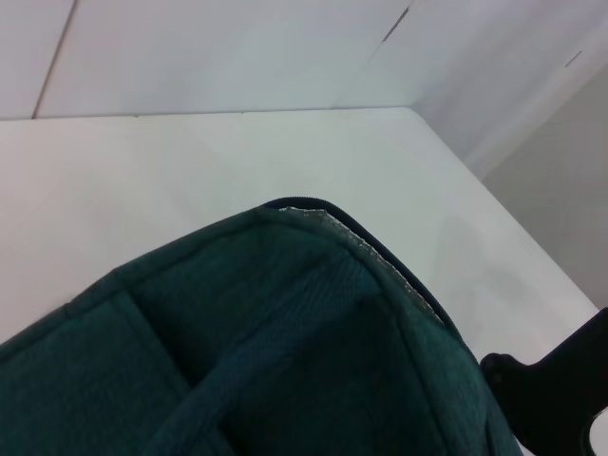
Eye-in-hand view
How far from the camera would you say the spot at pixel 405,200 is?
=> Around 68.2 centimetres.
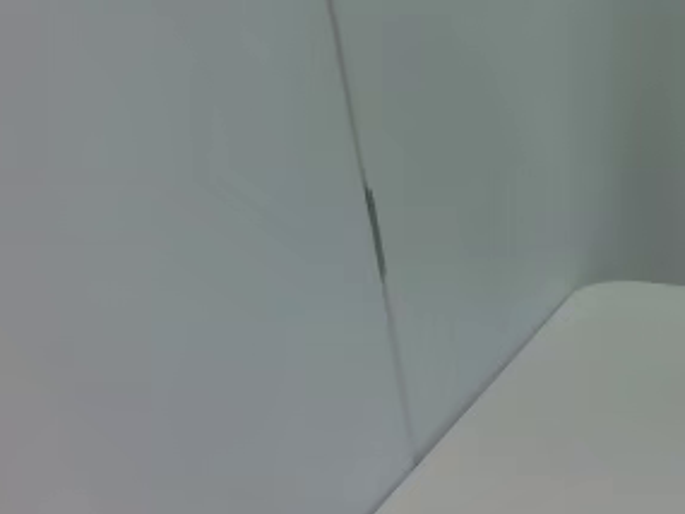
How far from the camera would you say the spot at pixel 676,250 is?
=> Around 100.9 centimetres.
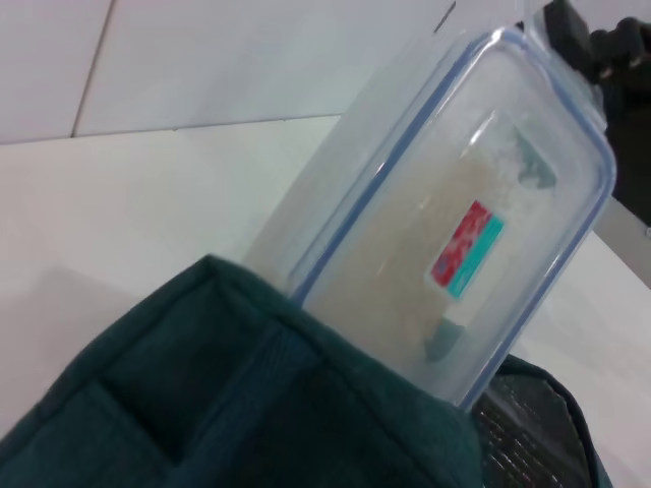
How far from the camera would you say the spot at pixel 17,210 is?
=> Around 40.4 centimetres.
